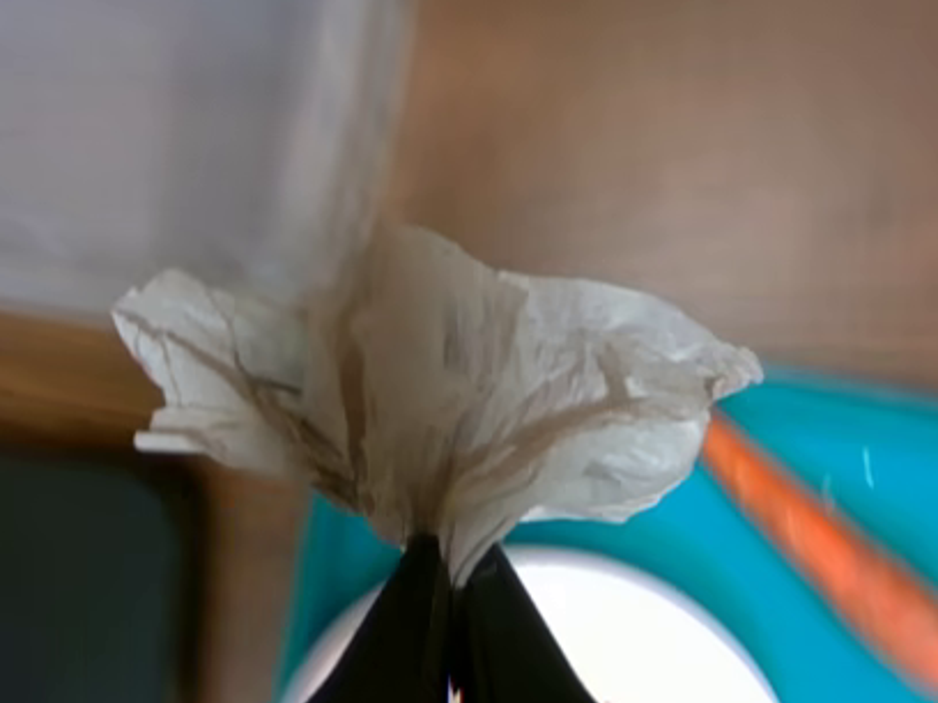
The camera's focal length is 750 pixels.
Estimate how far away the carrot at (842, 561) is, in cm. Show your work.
True span: about 2.5 cm
Opposite edges: (818, 589), (866, 536)
Span in the image = sqrt((866 - 818)^2 + (589 - 536)^2) = 72 px
Distance from the camera = focal length * true span / span in the image = 750 * 2.5 / 72 = 26.0 cm
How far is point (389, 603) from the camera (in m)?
0.073
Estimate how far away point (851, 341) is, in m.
0.273
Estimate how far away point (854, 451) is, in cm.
26.9
